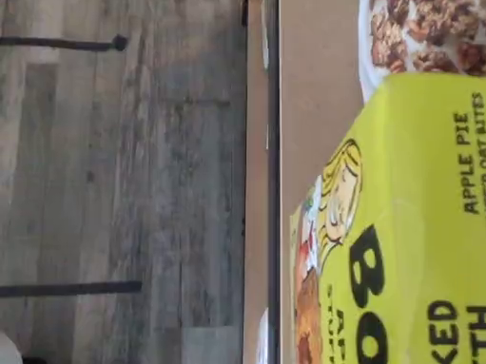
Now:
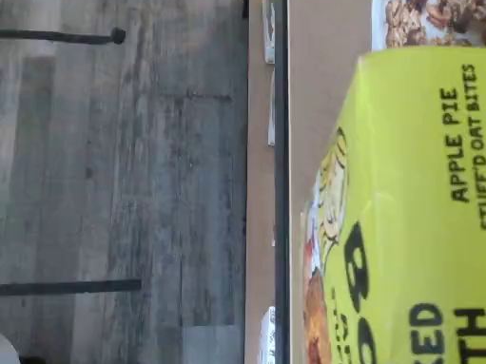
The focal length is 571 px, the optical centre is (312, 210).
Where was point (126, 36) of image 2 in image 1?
[127, 43]
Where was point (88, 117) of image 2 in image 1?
[90, 122]
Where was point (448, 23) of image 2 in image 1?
[426, 37]
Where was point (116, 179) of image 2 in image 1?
[117, 182]
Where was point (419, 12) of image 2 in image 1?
[401, 27]
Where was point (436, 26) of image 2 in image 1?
[415, 39]
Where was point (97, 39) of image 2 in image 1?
[99, 46]
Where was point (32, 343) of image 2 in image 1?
[34, 343]
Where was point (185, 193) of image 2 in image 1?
[185, 196]
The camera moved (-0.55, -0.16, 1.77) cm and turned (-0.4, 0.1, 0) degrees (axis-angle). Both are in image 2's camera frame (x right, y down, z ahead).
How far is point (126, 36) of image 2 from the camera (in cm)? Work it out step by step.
Same point in image 1: (127, 43)
Lens distortion: small
Without the rotation = (127, 43) rotated by (0.4, -0.1, 0) degrees = (126, 39)
Parallax in y = 39 − 36 = 3 px, too small to triangulate
Depth ≈ 109.6 cm
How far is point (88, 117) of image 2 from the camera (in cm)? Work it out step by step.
Same point in image 1: (90, 122)
Lens distortion: small
Without the rotation = (90, 122) rotated by (0.4, -0.1, 0) degrees = (89, 118)
Parallax in x = 89 − 88 = 1 px, too small to triangulate
Depth ≈ 104.0 cm
